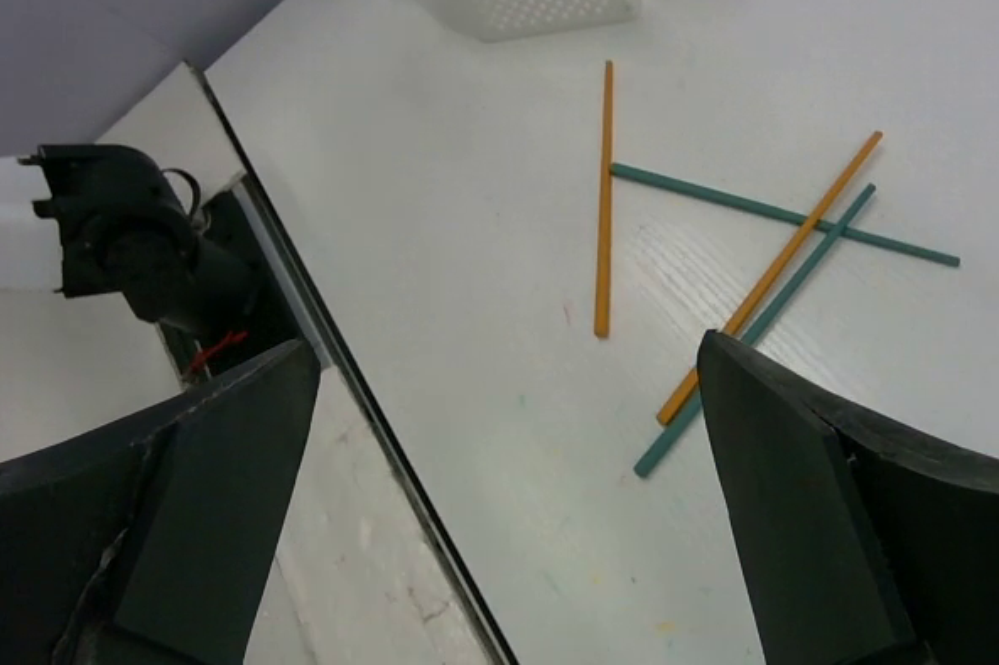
1. Would shifting the gripper to the left, as the camera sees it, shrink its sideways misalignment with the teal stick at 772,311?
No.
2. If the orange stick at 679,399 were knocked straight sideways toward the farther of the photo's left and right edges, which edge would it head for, left or right?
Left.
3. Which side should I shove the orange stick at 679,399 from, right or left, so it slides out of the frame across the closer side edge?
Left.
4. Should a hand pushing the teal stick at 772,311 toward the gripper rest on its right side, camera's view?
Yes.
